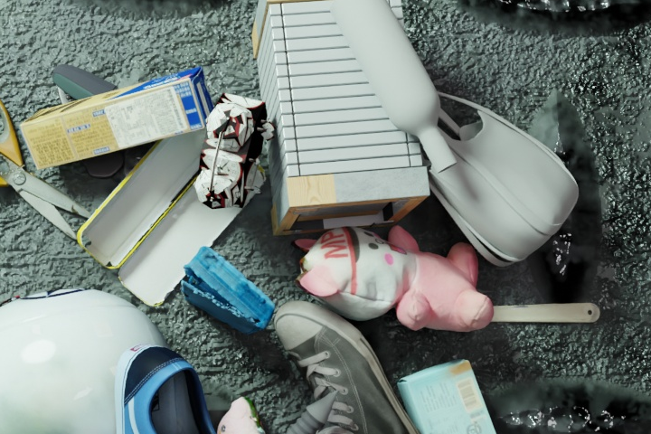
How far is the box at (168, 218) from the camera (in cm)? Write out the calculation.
Edge pixels: (203, 131), (90, 256)
Actual size ≈ 19.2 cm
Size in pixels = √((203 - 90)² + (256 - 131)²) = 169 px
Focal length ≈ 830 px
Depth = focal length × actual size / size in pixels = 830 × 19.2 / 169 = 94.3 cm
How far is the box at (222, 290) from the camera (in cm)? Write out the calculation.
Edge pixels: (187, 264), (266, 328)
Actual size ≈ 10.3 cm
Size in pixels = √((266 - 187)² + (328 - 264)²) = 102 px
Depth = focal length × actual size / size in pixels = 830 × 10.3 / 102 = 83.8 cm
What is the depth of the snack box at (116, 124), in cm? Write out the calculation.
Edge pixels: (26, 144), (210, 95)
Actual size ≈ 20.6 cm
Size in pixels = √((210 - 26)² + (144 - 95)²) = 190 px
Depth = focal length × actual size / size in pixels = 830 × 20.6 / 190 = 90.0 cm
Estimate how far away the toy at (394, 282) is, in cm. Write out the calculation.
Edge pixels: (297, 278), (476, 285)
Actual size ≈ 19.6 cm
Size in pixels = √((476 - 297)² + (285 - 278)²) = 179 px
Depth = focal length × actual size / size in pixels = 830 × 19.6 / 179 = 90.9 cm
